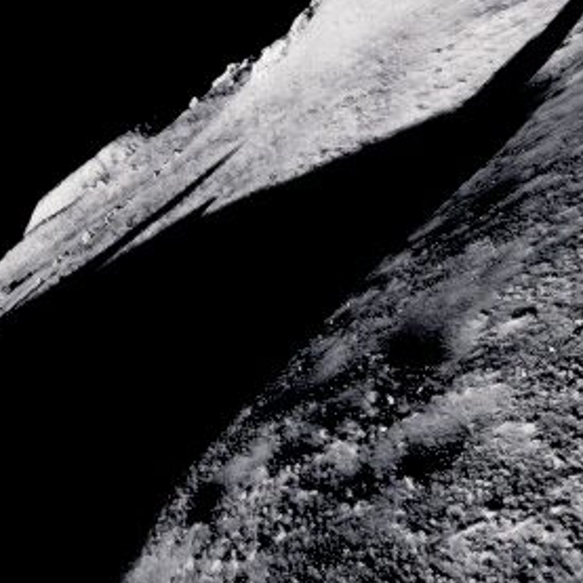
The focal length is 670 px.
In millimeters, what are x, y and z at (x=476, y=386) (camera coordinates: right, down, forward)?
(1008, 489, 3634)

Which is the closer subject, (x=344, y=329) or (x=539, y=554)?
(x=539, y=554)

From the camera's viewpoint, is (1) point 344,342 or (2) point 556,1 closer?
(1) point 344,342

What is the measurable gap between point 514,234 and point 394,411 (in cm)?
227

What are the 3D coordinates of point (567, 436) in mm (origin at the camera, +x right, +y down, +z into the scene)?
(1126, 573, 2745)

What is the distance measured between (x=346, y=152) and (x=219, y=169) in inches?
1315

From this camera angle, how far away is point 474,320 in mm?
4356

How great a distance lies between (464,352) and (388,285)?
3592 millimetres

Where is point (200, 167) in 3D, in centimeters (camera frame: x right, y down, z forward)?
(-1017, -1471, 7747)

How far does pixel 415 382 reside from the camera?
425 centimetres

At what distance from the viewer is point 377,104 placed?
4212 centimetres

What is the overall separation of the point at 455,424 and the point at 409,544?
2.44ft

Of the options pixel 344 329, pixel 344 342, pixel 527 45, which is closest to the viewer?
pixel 344 342

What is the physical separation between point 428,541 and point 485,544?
12.4 inches

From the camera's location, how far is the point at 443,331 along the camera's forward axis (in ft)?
15.1

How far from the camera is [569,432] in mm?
2754

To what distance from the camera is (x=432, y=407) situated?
381 centimetres

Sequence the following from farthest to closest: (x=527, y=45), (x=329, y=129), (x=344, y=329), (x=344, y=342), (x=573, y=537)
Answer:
(x=329, y=129) > (x=527, y=45) > (x=344, y=329) > (x=344, y=342) > (x=573, y=537)

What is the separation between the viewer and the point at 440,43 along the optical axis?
41.5 m

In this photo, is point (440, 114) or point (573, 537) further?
point (440, 114)

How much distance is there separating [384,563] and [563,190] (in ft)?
13.2

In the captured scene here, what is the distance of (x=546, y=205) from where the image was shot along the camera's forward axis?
5726 mm

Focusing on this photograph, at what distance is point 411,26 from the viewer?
51010 millimetres
